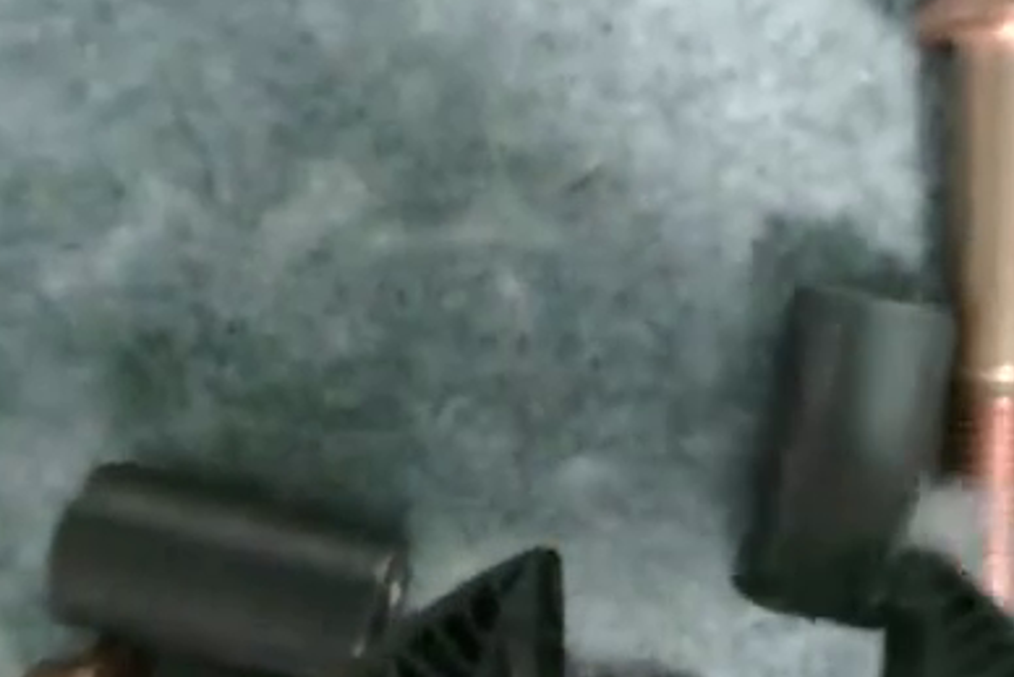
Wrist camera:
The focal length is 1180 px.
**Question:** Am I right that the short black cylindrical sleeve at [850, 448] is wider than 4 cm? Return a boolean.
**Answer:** False

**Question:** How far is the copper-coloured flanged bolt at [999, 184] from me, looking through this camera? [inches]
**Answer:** The camera is 4.8 in from the copper-coloured flanged bolt at [999, 184].

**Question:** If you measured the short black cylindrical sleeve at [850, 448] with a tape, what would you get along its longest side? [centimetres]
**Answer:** About 3.4 cm.

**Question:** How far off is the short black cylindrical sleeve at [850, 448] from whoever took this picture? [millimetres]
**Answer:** It's roughly 119 mm from the lens.

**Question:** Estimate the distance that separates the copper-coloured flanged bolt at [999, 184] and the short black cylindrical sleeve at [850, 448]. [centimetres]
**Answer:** Roughly 3.2 cm.

